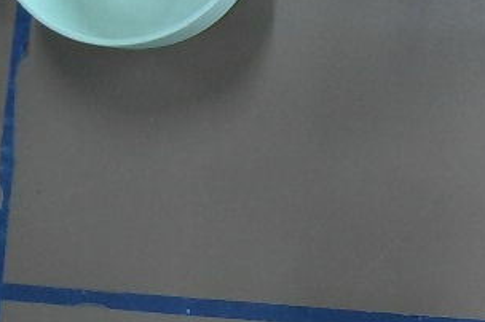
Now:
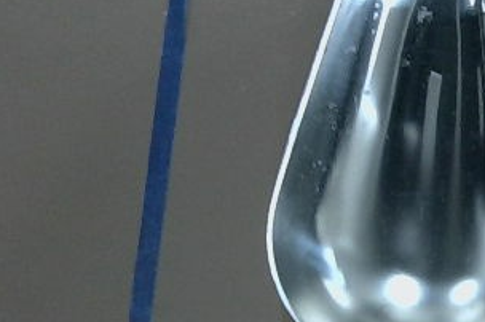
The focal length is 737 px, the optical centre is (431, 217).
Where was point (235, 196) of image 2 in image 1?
out of view
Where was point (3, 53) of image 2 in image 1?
out of view
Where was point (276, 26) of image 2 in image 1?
out of view
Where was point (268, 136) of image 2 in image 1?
out of view
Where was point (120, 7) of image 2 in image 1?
out of view
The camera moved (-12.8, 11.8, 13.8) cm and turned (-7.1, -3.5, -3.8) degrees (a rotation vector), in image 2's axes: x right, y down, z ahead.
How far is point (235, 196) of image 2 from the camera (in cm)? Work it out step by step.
Match in image 1: out of view, so can't triangulate
Depth ≈ 29.8 cm
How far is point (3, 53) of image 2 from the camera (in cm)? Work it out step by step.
Match in image 1: out of view, so can't triangulate
Depth ≈ 30.8 cm
